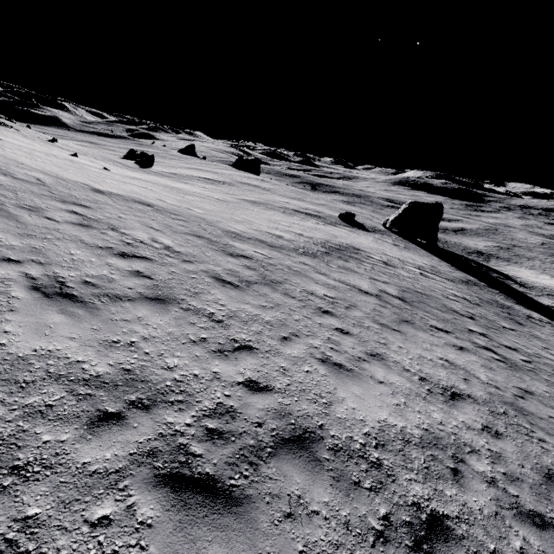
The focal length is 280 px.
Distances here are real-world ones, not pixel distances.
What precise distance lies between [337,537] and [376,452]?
67.0 inches

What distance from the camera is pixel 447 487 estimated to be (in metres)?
4.75

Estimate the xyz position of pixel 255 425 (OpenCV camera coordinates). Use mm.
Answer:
(-336, 2349, 4383)

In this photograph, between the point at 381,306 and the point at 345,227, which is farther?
the point at 345,227

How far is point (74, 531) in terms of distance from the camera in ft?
8.46

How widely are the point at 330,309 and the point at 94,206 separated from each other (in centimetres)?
940

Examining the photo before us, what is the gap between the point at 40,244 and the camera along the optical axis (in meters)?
6.39

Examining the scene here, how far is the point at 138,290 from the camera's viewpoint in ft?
20.9

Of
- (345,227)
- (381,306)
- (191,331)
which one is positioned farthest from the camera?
(345,227)

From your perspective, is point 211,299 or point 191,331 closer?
point 191,331

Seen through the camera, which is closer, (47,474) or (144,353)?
(47,474)

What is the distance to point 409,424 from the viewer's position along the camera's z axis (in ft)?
18.9

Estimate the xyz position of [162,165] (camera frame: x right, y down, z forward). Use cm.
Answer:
(-2412, -2339, 5825)

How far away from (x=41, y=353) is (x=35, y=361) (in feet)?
0.51

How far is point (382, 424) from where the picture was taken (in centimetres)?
546

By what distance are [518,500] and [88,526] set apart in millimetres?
6852

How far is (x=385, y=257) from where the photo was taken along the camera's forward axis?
76.9 feet

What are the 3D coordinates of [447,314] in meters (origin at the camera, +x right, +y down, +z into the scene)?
(8.65, 1.90, 14.01)

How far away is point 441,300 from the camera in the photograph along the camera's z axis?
16.1 m

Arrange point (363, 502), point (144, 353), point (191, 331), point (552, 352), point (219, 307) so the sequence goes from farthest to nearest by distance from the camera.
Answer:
point (552, 352), point (219, 307), point (191, 331), point (144, 353), point (363, 502)

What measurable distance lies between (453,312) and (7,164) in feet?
70.6

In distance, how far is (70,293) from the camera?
5.33 m

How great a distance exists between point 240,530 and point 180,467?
0.98m
